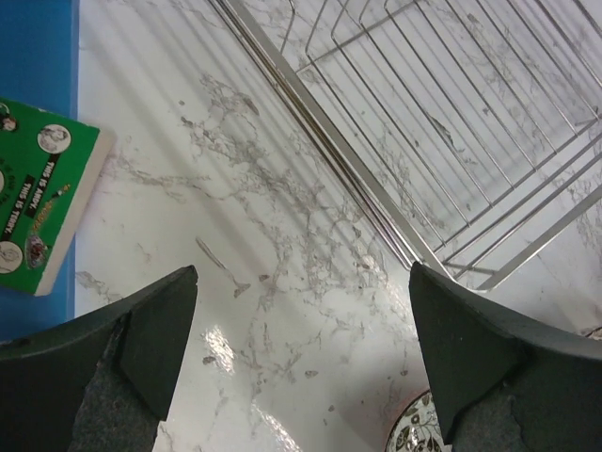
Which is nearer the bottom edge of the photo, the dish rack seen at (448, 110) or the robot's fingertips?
The robot's fingertips.
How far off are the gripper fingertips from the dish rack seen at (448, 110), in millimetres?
287 millimetres.
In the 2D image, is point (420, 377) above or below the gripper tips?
Below.
